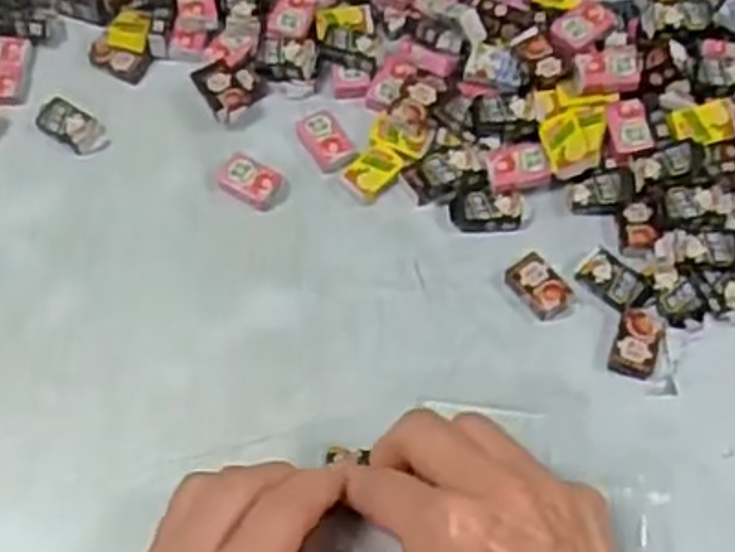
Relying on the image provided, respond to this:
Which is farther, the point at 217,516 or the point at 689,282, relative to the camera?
the point at 689,282

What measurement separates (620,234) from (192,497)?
0.21 metres

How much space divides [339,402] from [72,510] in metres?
0.11

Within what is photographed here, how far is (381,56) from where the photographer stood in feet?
1.59

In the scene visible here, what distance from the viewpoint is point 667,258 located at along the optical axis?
444 millimetres

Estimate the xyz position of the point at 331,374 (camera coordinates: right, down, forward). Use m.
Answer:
(-0.015, 0.040, 0.433)

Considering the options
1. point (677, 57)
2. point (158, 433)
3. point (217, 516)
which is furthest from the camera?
point (677, 57)

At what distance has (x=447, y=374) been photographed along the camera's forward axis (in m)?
0.44

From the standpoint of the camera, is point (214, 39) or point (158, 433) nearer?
point (158, 433)

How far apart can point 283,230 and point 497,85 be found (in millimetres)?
114

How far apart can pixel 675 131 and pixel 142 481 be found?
26.3 cm

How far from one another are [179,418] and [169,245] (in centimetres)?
7.9

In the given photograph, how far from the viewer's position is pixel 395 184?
46.5cm

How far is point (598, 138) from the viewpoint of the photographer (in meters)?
0.45

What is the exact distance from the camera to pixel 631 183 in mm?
453

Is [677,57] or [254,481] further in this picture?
[677,57]

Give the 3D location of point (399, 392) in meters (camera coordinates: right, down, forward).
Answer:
(0.013, 0.047, 0.433)

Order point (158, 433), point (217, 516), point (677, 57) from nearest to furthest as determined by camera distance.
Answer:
point (217, 516) → point (158, 433) → point (677, 57)

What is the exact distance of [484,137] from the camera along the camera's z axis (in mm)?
462

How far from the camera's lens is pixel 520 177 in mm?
456

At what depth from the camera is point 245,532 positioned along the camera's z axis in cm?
34.9

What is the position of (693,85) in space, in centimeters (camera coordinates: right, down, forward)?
(14.0, -8.2, 46.7)

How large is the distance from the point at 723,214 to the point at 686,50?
0.255ft
